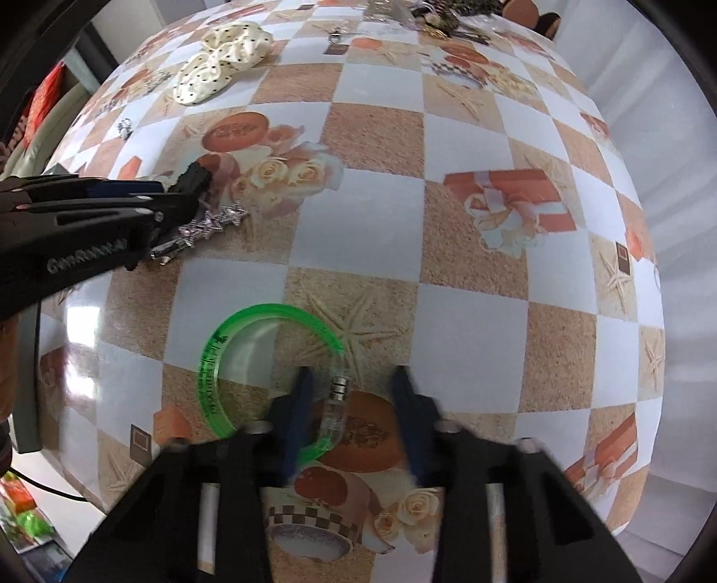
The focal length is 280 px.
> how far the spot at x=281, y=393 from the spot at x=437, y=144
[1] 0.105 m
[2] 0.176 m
2
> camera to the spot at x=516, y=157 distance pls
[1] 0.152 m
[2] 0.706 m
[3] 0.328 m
1
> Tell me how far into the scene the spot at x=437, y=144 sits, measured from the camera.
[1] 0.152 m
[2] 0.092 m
1
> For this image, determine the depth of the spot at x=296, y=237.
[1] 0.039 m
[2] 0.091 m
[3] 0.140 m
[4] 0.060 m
3
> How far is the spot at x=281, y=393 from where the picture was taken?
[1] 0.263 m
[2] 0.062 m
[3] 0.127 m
3
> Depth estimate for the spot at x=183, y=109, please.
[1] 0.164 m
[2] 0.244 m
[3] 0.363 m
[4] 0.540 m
1
